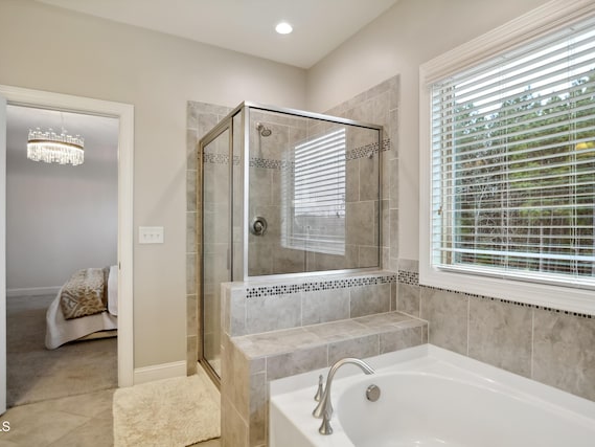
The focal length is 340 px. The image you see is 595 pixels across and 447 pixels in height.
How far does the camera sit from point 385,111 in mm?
2418

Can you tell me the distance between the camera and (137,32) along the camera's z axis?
2676 millimetres

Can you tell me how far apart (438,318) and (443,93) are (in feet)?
4.41

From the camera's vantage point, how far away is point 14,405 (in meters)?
2.36

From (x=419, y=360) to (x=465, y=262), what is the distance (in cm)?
63

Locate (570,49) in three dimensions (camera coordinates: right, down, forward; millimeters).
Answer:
(1197, -761, 1447)

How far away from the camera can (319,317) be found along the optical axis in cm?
205

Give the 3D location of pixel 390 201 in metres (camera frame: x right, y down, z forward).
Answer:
(0.65, -0.15, 2.36)

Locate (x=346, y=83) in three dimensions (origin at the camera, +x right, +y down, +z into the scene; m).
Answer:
(0.41, -1.17, 2.82)

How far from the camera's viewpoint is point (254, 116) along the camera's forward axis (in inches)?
82.7

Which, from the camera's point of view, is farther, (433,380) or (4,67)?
(4,67)

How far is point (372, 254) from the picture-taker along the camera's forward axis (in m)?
2.45

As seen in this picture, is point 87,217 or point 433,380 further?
point 87,217

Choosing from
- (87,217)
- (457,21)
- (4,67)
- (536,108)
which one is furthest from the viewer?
(87,217)

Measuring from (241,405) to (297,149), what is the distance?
161 cm

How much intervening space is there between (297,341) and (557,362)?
3.88ft

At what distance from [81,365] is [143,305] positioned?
97cm

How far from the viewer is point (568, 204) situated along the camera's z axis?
1467mm

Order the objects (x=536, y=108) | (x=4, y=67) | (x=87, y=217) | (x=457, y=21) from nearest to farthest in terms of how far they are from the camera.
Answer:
1. (x=536, y=108)
2. (x=457, y=21)
3. (x=4, y=67)
4. (x=87, y=217)

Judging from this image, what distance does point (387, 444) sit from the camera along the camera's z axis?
167 centimetres

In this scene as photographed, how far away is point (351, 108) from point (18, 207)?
566 centimetres

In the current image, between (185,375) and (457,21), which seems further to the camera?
(185,375)

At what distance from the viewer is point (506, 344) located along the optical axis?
1.65 m
